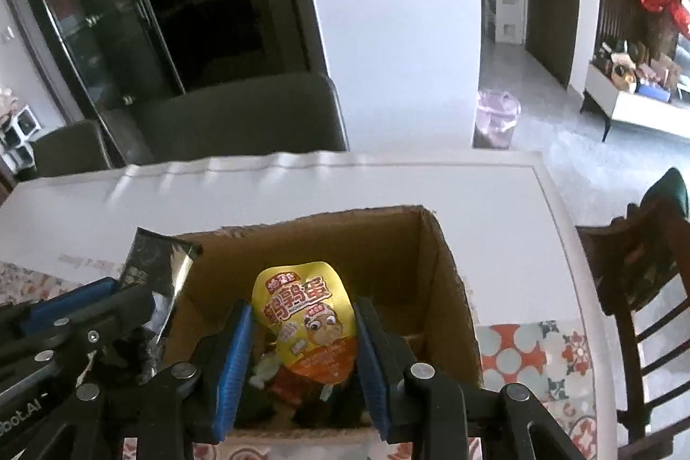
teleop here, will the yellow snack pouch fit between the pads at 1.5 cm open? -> No
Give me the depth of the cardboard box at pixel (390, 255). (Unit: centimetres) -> Roughly 26.3 cm
